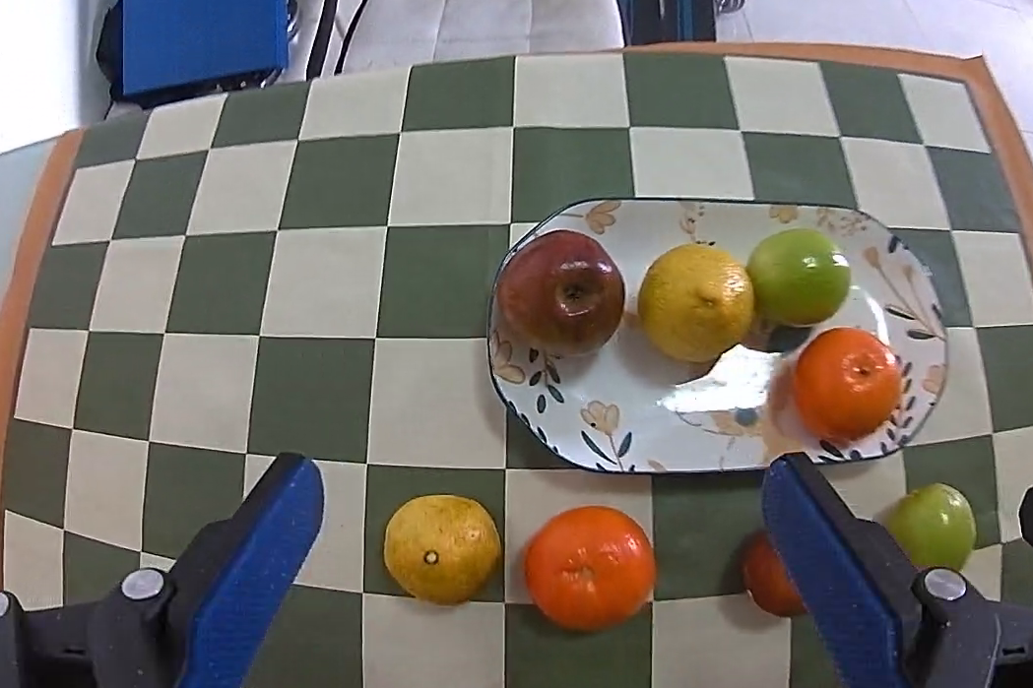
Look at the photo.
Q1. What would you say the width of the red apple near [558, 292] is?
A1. 6.4 cm

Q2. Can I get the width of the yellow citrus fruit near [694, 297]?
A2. 5.9 cm

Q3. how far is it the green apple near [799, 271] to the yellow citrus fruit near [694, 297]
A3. 6.8 cm

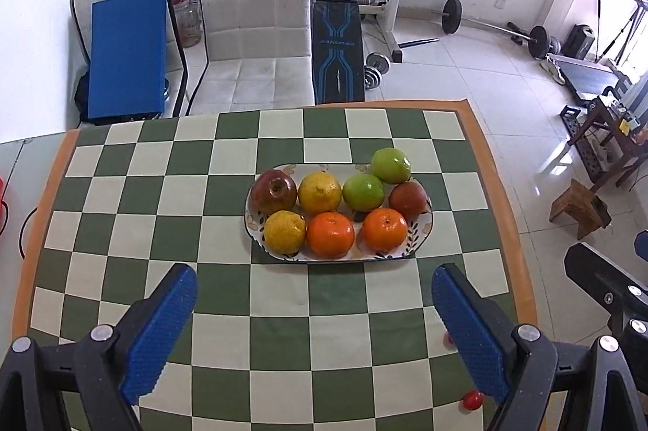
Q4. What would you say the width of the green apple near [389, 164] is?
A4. 5.9 cm

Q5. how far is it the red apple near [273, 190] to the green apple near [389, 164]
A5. 16.9 cm

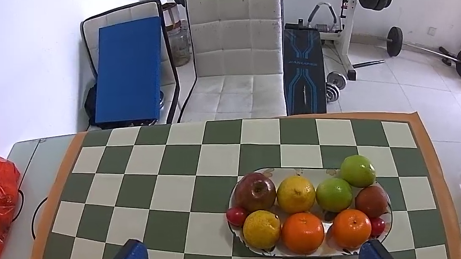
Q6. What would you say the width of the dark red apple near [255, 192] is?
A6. 6.2 cm

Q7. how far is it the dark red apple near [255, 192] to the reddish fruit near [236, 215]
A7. 4.4 cm

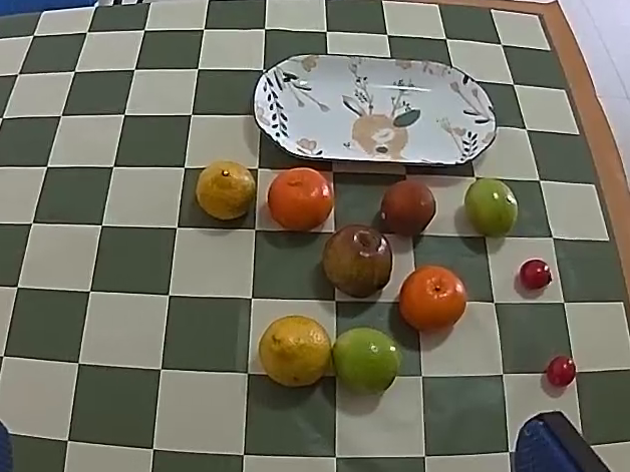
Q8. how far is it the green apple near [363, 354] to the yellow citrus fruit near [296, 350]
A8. 5.8 cm

